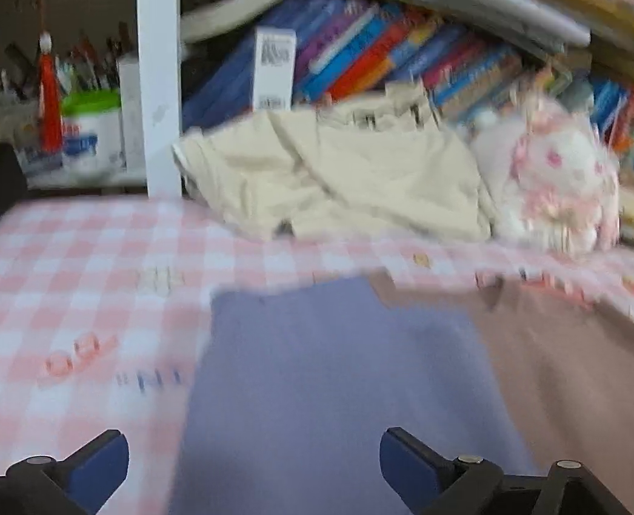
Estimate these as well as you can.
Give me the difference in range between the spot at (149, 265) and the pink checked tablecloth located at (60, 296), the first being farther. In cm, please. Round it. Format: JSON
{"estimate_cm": 5}

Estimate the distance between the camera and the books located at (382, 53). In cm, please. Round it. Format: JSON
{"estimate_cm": 51}

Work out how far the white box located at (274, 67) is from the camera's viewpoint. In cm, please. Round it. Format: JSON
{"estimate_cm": 44}

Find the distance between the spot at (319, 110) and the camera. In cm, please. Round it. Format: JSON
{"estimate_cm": 49}

